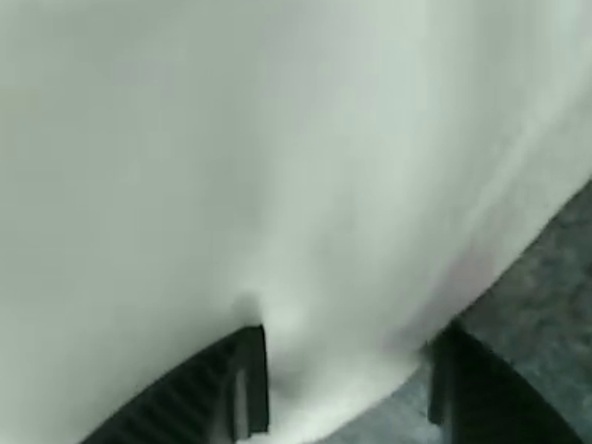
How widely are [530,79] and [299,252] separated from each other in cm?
5.4

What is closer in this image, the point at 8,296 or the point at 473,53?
the point at 473,53

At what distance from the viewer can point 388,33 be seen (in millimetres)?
110

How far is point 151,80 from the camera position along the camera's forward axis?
12.8 cm

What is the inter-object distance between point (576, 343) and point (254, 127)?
7.2 centimetres

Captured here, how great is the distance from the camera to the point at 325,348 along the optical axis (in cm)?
14.2

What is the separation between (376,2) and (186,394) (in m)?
0.077

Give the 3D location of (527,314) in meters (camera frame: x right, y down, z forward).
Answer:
(0.042, 0.017, 0.123)

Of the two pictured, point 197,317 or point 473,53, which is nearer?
point 473,53

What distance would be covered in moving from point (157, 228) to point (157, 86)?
0.093 feet

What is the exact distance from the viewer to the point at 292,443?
13.4cm

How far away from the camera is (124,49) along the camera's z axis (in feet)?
0.384

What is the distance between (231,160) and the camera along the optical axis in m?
0.133

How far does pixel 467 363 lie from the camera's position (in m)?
0.133

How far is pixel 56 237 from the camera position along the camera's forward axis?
138 millimetres

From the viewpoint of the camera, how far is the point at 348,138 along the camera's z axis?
129 mm

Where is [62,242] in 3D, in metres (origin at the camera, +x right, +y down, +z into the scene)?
(-0.047, 0.004, 0.138)

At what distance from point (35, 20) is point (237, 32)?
0.106ft

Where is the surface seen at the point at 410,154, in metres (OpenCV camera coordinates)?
(0.021, -0.013, 0.128)
